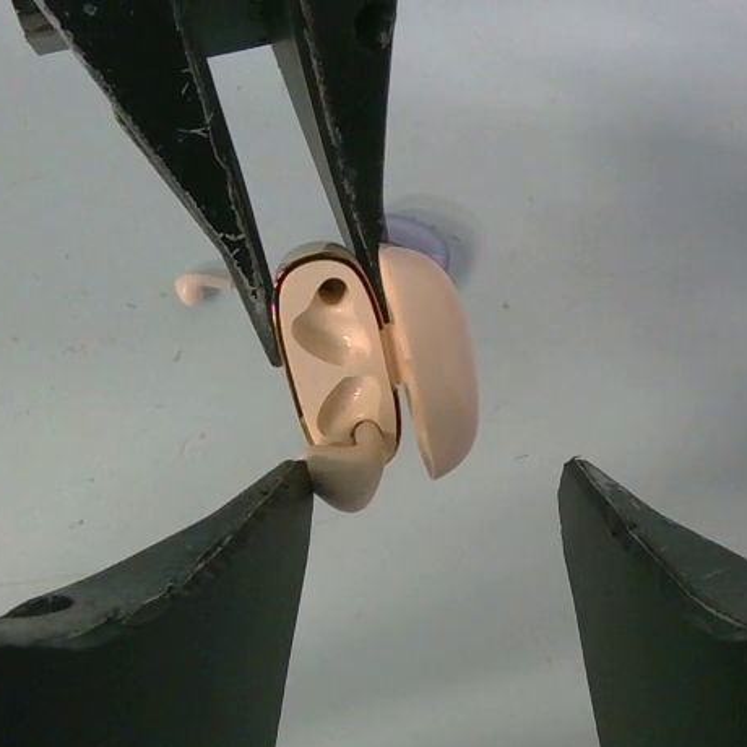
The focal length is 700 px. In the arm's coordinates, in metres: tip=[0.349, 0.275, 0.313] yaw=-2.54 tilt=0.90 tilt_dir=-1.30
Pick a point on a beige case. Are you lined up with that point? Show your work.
Beige case: at (362, 353)
Spot straight below the gripper: (430, 470)
Gap right in the image ≈ -0.012 m
Gap up in the image ≈ 0.025 m
Image right, in the arm's axes = (cos(yaw), sin(yaw)) = (cos(-2.54), sin(-2.54)) = (-0.824, -0.566)
Image up, in the arm's axes = (-sin(yaw), cos(yaw)) = (0.566, -0.824)
Move = gap right * image right + gap up * image up = -0.012 * (-0.824, -0.566) + 0.025 * (0.566, -0.824) = (0.024, -0.014) m
Goal = tip + move = (0.349, 0.275) + (0.024, -0.014) = (0.373, 0.261) m
Length of the move = sqrt(0.024^2 + (-0.014)^2) = 0.028 m
Lined up (within 0.02 m)? 0.028 >= 0.02, so no
